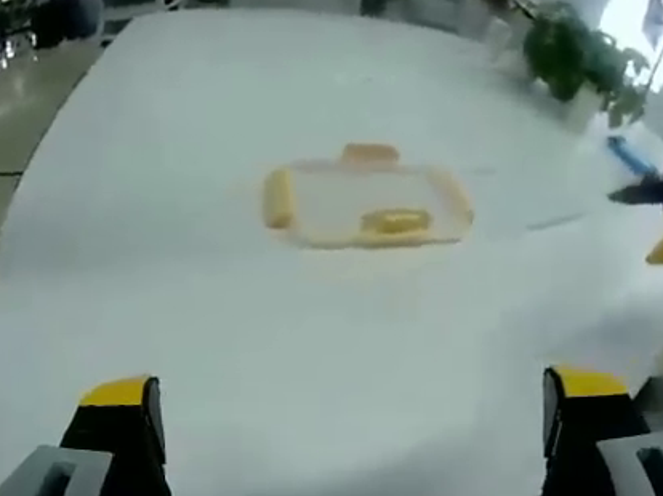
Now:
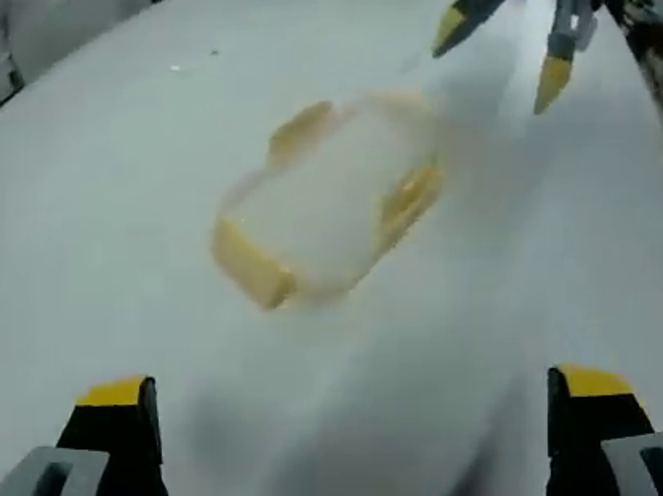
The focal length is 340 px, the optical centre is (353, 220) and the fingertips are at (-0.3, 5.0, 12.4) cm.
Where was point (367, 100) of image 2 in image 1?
[427, 169]
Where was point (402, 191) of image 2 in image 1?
[384, 218]
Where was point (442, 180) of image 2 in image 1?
[431, 242]
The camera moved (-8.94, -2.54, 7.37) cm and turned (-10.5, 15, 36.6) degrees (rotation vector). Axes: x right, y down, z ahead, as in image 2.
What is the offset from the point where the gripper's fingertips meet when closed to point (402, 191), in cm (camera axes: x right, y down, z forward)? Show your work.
Same point in image 1: (384, 218)
Lens distortion: small
Without the rotation = (384, 218) rotated by (10.5, -15, -36.6) degrees = (272, 168)
Disparity in x = 272 − 402 = -130 px
Pixels from centre = 272 − 353 = -81 px
Depth = (focal length × move right − pixels from centre × move ahead) ÷ disparity = (340 × (-8.94) − (-81) × 7.37) ÷ (-130) = (-3039.6 − (-596.97)) ÷ (-130) = -2442.63 ÷ (-130) = 18.8 cm
Right of the camera = (x − centre x) × depth ÷ focal length = (402 − 353) × 18.8 ÷ 340 = 2.7 cm
Down from the camera = (y − centre y) × depth ÷ focal length = (191 − 220) × 18.8 ÷ 340 = -1.6 cm
From the fingertips = (right, down, depth) − fingertips = (2.7, -1.6, 18.8) − (-0.3, 5.0, 12.4) = (3.0, -6.6, 6.4) cm
Would the fingertips close on that exact spot? no
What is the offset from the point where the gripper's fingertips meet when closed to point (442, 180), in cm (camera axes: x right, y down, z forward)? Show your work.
Same point in image 1: (431, 242)
Lens distortion: small
Without the rotation = (431, 242) rotated by (10.5, -15, -36.6) degrees = (325, 161)
Disparity in x = 325 − 442 = -117 px
Pixels from centre = 325 − 353 = -28 px
Depth = (focal length × move right − pixels from centre × move ahead) ÷ disparity = (340 × (-8.94) − (-28) × 7.37) ÷ (-117) = (-3039.6 − (-206.36)) ÷ (-117) = -2833.24 ÷ (-117) = 24.2 cm
Right of the camera ≈ 6.5 cm
Down from the camera ≈ -2.9 cm
From the fingertips = (right, down, depth) − fingertips = (6.5, -2.9, 24.2) − (-0.3, 5.0, 12.4) = (6.8, -7.9, 11.8) cm
Would the fingertips close on that exact spot? no
